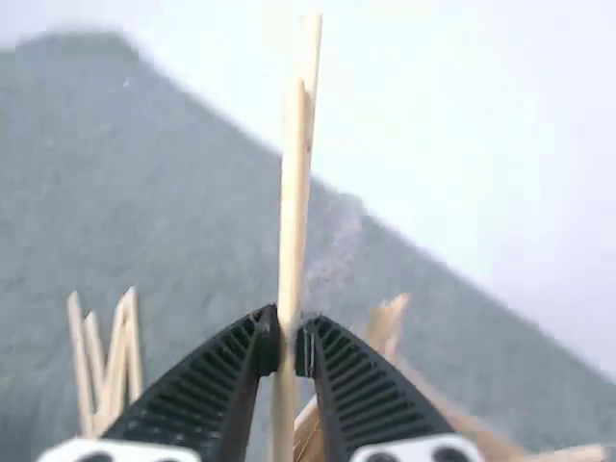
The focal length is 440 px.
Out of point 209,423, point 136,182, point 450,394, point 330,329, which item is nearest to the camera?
point 209,423

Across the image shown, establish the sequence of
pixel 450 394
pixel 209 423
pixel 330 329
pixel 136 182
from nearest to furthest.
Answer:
pixel 209 423, pixel 330 329, pixel 450 394, pixel 136 182

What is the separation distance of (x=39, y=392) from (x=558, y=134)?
444 mm

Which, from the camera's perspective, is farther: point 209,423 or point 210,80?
point 210,80

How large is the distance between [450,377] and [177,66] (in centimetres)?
49.2

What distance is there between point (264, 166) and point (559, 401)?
0.38 metres

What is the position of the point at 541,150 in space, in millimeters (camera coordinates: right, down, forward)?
(201, -64, 370)

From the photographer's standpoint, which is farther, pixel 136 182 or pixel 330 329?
pixel 136 182

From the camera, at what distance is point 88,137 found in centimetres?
49.7

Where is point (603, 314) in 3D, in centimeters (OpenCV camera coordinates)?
(28.6, 8.4, 41.7)

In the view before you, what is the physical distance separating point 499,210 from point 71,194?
1.395ft

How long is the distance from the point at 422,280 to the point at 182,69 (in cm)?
40.4

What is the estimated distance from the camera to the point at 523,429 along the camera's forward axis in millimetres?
372

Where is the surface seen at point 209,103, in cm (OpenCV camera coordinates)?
(-12.3, -16.0, 57.3)

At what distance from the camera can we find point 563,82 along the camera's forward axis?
33.0cm

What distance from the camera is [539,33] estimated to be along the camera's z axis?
322 mm

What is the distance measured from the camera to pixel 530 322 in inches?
17.66

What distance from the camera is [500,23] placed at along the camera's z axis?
0.34 metres

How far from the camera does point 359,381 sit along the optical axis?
0.310 ft

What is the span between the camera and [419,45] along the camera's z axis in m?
0.38

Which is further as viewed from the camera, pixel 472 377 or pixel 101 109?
pixel 101 109

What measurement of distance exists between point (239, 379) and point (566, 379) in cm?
42.4

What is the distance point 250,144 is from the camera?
1.765ft
